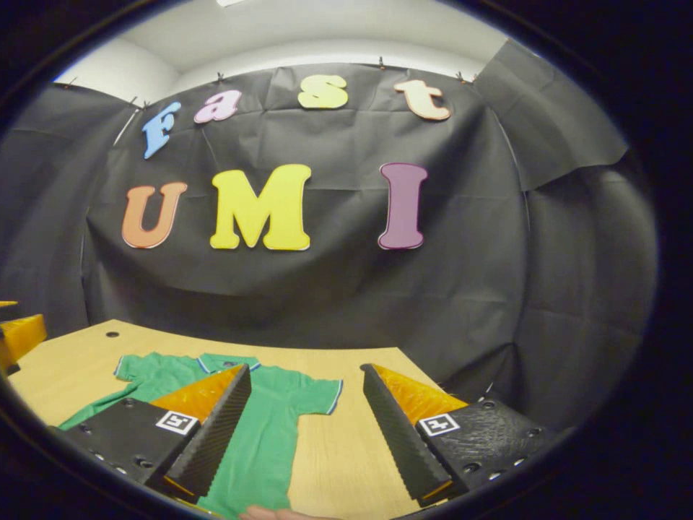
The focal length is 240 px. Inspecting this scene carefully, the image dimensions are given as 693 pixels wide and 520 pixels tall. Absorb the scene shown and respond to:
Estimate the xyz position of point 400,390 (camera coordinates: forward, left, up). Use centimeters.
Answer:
(10.7, -3.3, -8.1)

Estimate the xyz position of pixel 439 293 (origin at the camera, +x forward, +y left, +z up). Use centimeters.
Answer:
(68.9, -30.2, -11.7)

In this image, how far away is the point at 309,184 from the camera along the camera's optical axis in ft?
2.237

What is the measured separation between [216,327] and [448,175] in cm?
98.8

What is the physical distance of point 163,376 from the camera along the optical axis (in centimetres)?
33.0

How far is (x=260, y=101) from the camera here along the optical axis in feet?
2.215

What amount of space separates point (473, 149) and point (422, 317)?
71.2cm

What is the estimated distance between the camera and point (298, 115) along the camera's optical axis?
690mm

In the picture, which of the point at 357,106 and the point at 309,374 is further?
the point at 357,106

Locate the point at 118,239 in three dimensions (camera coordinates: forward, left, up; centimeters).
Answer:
(57.7, 89.8, 10.8)

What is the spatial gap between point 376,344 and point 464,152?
0.833m

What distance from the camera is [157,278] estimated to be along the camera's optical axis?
61.6 cm

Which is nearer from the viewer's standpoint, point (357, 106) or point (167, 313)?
point (167, 313)

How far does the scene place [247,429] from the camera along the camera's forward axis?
10.47 inches

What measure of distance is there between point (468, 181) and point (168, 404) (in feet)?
2.889

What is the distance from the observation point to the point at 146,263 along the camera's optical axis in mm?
606

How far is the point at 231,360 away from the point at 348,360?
33.7 centimetres

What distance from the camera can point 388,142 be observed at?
0.693m

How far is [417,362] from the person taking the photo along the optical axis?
694mm

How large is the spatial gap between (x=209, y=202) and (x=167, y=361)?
1.949 ft
